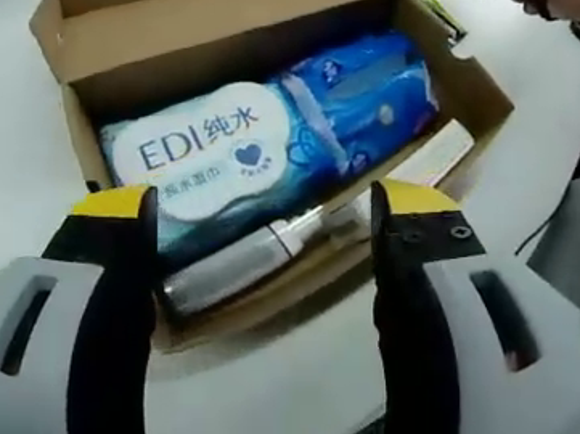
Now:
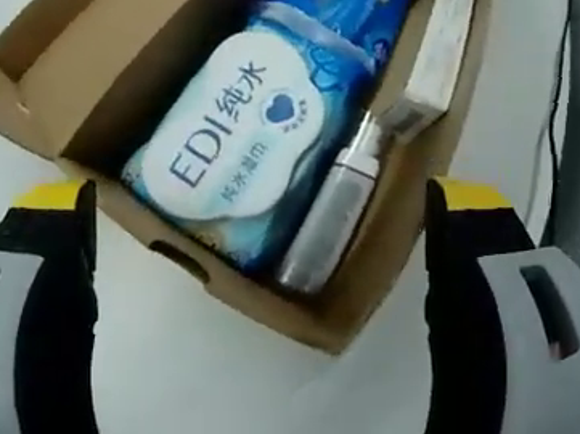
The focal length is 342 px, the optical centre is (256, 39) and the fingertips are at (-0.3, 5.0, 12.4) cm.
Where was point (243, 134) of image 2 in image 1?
[210, 155]
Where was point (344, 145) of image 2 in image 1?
[284, 217]
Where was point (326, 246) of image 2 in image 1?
[216, 284]
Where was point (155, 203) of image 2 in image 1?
[111, 163]
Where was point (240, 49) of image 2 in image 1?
[247, 94]
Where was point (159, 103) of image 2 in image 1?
[163, 98]
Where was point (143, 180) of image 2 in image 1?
[114, 144]
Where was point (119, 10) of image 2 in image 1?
[176, 15]
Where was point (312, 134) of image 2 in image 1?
[260, 187]
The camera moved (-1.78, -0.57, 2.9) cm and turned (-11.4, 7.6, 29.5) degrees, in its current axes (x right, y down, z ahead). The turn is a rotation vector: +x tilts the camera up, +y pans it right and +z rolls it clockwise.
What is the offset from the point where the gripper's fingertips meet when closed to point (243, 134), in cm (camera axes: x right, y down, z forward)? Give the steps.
In image 1: (210, 155)
Lens distortion: small
With the camera's turn undone = (210, 155) rotated by (11.4, -7.6, -29.5) degrees = (213, 105)
Shift in x = 213 - 243 = -30 px
Pixels from centre = 213 - 256 = -43 px
Depth = (focal length * move right - pixels from centre * move ahead) / shift = (342 * (-1.78) - (-43) * 2.9) / (-30) = (-608.76 - (-124.7)) / (-30) = -484.06 / (-30) = 16.1 cm
Right of the camera = (x - centre x) * depth / focal length = (243 - 256) * 16.1 / 342 = -0.6 cm
Down from the camera = (y - centre y) * depth / focal length = (134 - 39) * 16.1 / 342 = 4.5 cm
Offset = (right, down, depth) - fingertips = (-0.6, 4.5, 16.1) - (-0.3, 5.0, 12.4) = (-0.3, -0.5, 3.7) cm
Is that point where the fingertips would close? no
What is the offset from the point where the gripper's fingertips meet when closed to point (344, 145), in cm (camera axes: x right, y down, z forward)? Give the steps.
In image 1: (284, 217)
Lens distortion: too large to triangulate
Depth ~ 19.8 cm
Right of the camera ~ 5.4 cm
Down from the camera ~ 6.5 cm
Offset = (right, down, depth) - fingertips = (5.4, 6.5, 19.8) - (-0.3, 5.0, 12.4) = (5.7, 1.5, 7.4) cm
Is that point where the fingertips would close? no
